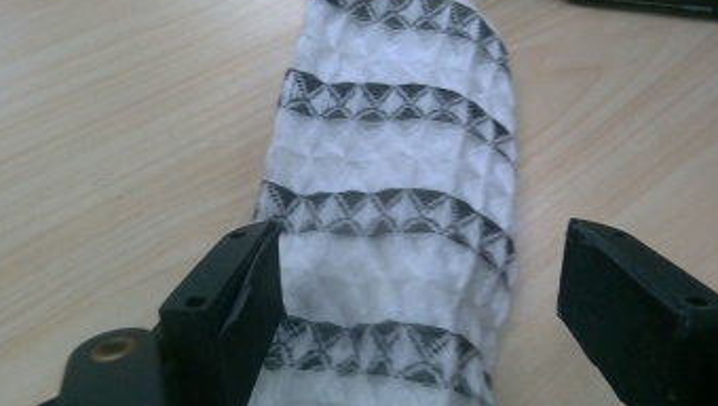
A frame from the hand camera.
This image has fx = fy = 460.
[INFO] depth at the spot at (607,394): 12 centimetres
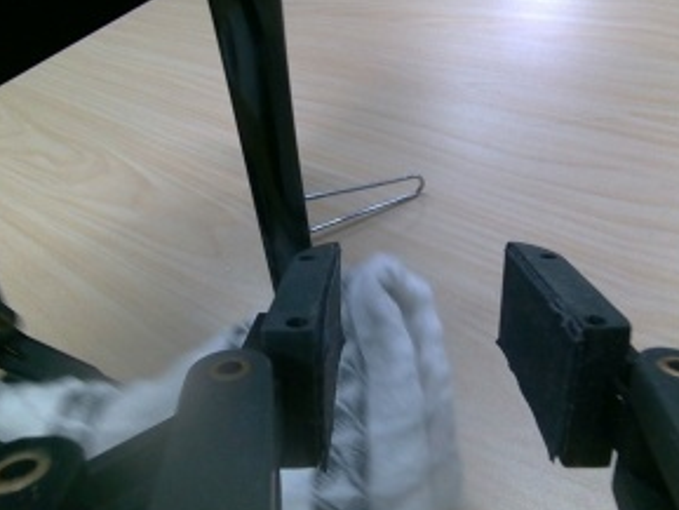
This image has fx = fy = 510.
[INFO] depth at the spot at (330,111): 34 centimetres
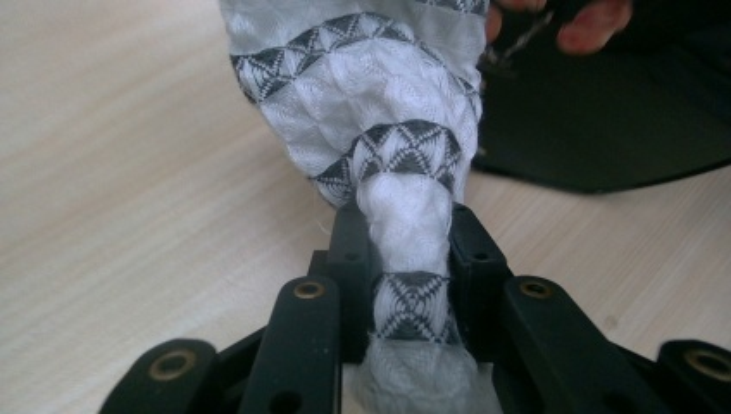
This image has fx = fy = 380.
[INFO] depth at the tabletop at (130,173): 16 centimetres
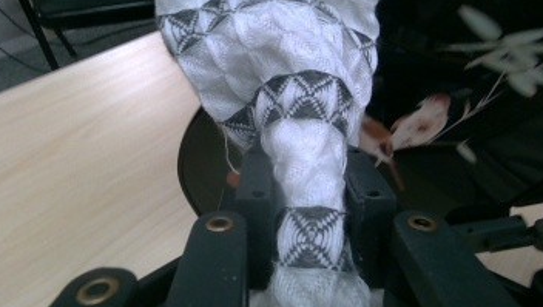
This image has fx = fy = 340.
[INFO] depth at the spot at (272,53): 8 centimetres
